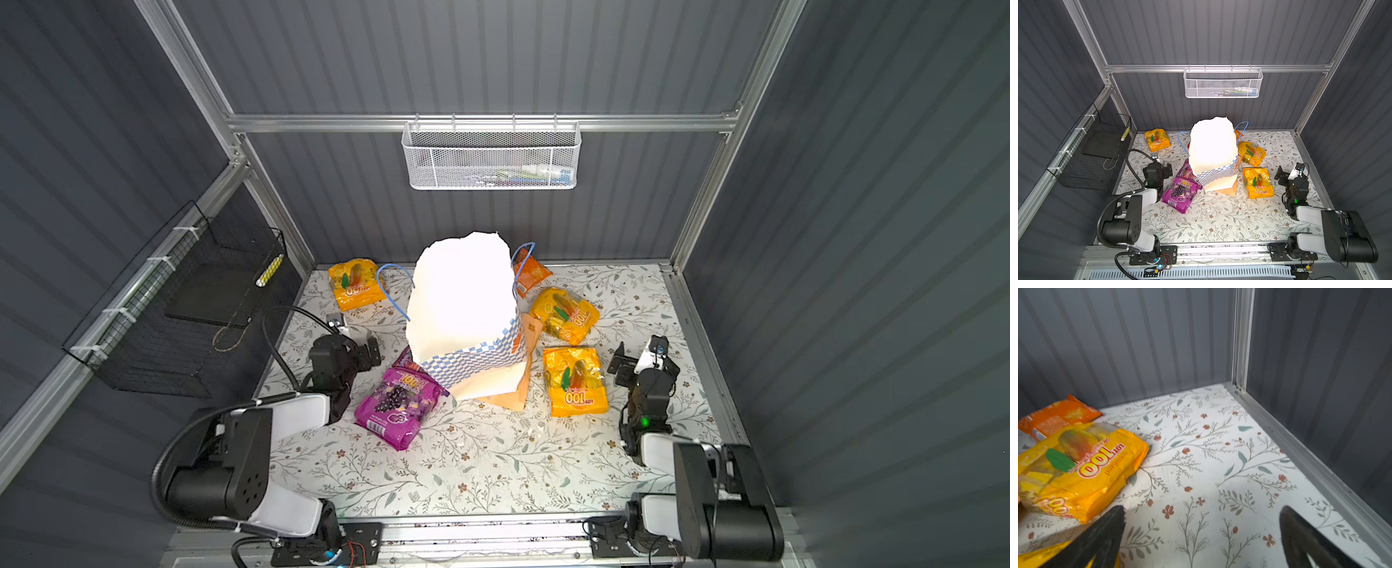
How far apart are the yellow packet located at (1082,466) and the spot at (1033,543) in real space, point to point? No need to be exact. About 4 inches apart.
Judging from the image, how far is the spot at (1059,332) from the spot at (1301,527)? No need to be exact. Somewhere around 21 inches.
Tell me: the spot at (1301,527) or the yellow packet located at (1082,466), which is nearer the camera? That would be the spot at (1301,527).
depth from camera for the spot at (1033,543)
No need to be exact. The camera is 8 inches from the spot at (1033,543).
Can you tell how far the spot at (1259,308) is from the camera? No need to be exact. Close to 15 inches.
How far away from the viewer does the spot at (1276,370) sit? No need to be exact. Its depth is about 15 inches.
